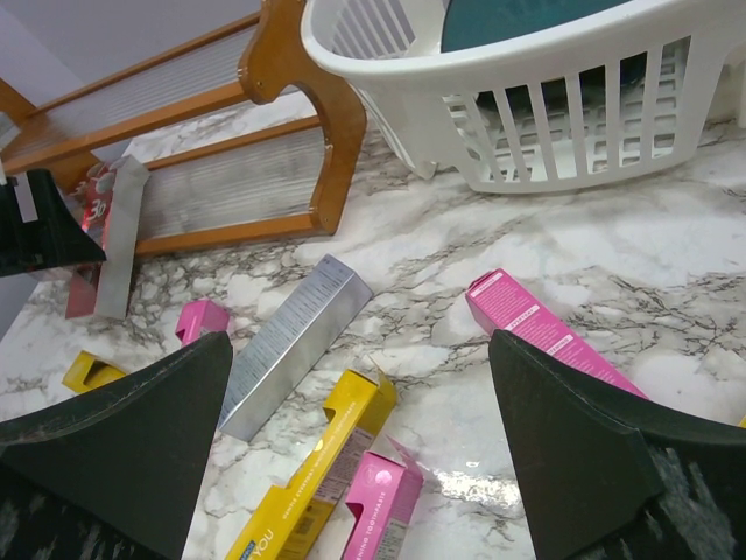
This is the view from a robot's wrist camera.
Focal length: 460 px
Q: how far are the fingertips from the pink carton at [385, 489] in cm? Round it. Just the number.
17
